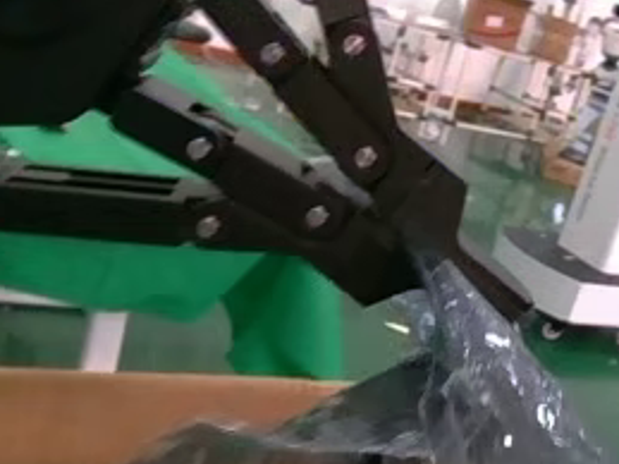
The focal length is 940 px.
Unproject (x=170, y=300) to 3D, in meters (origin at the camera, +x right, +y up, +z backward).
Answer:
(-0.200, -0.101, -1.392)

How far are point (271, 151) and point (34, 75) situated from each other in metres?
0.048

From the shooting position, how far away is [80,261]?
1.282 metres

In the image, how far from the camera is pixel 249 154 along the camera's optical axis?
0.189 m

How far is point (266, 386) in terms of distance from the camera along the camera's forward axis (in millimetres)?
463

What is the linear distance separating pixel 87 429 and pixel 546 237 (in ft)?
10.087

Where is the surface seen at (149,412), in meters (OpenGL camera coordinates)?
(-0.073, -0.084, -0.438)

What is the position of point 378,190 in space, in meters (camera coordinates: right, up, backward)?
(0.014, 0.008, -0.188)

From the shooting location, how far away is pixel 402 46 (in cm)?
586.0

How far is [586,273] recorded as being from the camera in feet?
10.049

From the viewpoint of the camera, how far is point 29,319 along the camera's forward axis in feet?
8.429

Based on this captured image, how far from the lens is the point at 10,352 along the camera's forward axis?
2.377 m

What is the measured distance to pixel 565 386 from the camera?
280.9 centimetres

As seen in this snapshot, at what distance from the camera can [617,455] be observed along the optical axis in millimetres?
2452
